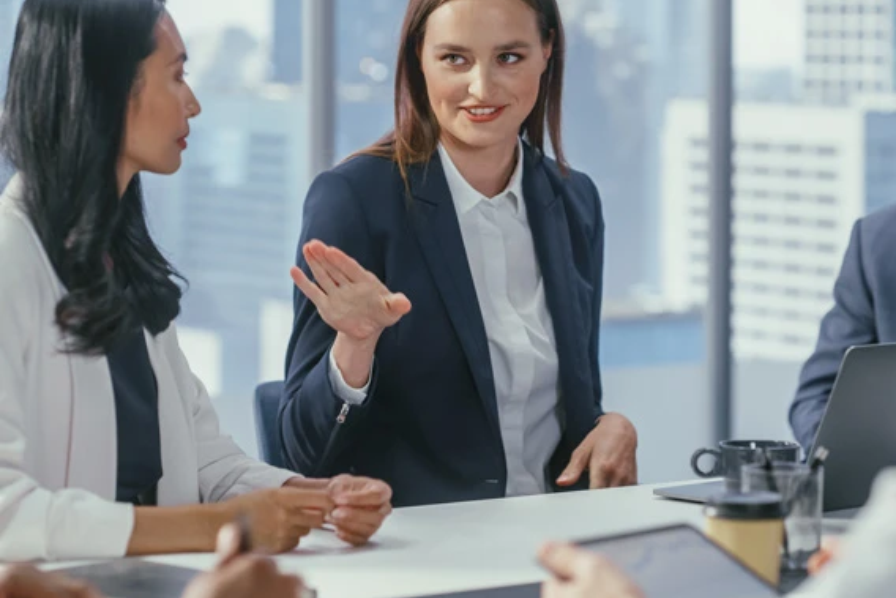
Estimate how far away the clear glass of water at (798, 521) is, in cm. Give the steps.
Edge pixels: (785, 462), (785, 571)
Real span ≈ 14.8 cm
Apparent span = 571 - 462 = 109 px
Focal length ≈ 2460 px
Distance from the camera = focal length · real span / apparent span = 2460 · 14.8 / 109 = 334.0 cm
